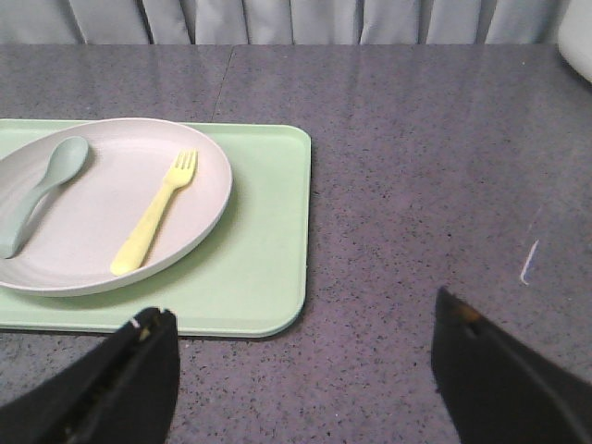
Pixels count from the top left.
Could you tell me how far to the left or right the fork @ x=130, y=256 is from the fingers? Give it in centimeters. Roughly 13.5 centimeters to the left for the fork @ x=130, y=256.
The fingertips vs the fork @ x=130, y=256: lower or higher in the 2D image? The fingertips are lower in the 2D image.
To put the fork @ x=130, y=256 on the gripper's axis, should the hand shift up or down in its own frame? In the gripper's own frame, the vertical direction toward the fork @ x=130, y=256 is down.
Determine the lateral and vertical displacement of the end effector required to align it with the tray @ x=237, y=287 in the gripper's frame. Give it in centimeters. To line the gripper up with the tray @ x=237, y=287 in its own frame, it should move 4.7 centimeters to the left and 10.6 centimeters down.
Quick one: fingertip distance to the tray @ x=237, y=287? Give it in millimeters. 239 millimeters.
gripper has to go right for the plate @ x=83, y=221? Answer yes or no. No
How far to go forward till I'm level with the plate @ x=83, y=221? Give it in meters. Something like 0.273 meters.
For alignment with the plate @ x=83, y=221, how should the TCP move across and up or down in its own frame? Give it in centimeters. To center the plate @ x=83, y=221 on the tool axis, the gripper moves 18.8 centimeters to the left and 7.8 centimeters down.
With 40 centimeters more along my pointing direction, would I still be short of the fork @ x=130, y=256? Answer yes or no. No
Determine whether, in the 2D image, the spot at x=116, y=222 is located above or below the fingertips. In the 2D image, the spot at x=116, y=222 is above the fingertips.
